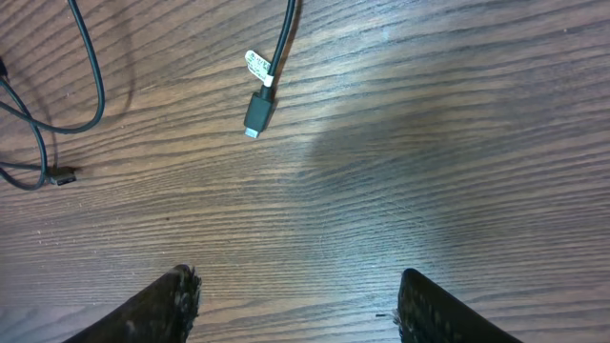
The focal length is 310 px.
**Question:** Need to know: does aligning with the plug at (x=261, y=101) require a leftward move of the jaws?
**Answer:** yes

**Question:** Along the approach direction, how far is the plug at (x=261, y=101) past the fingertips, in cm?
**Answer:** ~9.9 centimeters

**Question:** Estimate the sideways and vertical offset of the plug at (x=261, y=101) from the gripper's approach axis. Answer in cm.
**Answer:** left by 2.3 centimeters; up by 3.5 centimeters

